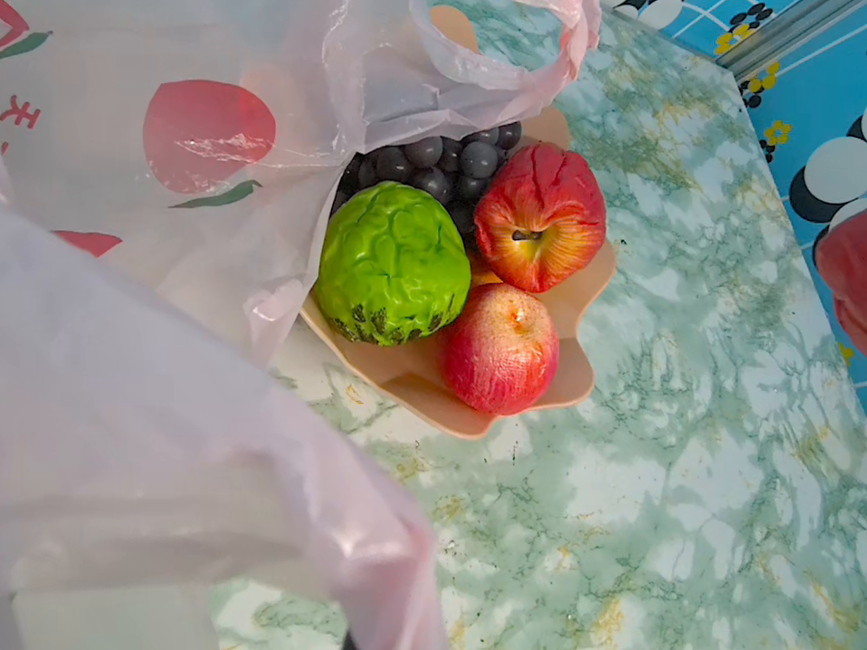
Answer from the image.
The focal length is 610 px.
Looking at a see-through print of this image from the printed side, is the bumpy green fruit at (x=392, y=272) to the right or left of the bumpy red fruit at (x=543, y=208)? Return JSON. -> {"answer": "left"}
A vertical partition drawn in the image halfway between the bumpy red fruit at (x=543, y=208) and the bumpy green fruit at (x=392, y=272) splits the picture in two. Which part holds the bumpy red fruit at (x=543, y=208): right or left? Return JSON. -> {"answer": "right"}
